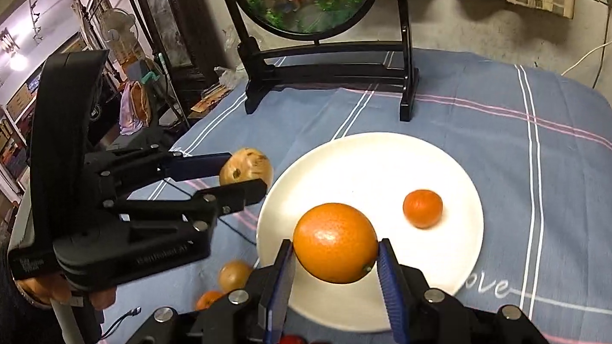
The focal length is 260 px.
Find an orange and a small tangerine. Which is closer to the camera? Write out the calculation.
Orange: at (336, 243), depth ≈ 10.6 cm
Small tangerine: at (423, 209), depth ≈ 26.4 cm
Comparison: 10.6 < 26.4
Closer: orange
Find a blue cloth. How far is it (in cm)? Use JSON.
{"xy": [556, 157], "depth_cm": 28.2}
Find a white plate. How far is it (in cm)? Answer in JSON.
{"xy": [453, 174], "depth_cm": 29.5}
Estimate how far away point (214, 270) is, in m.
0.31
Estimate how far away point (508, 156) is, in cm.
31.1
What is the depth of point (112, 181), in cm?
12.4
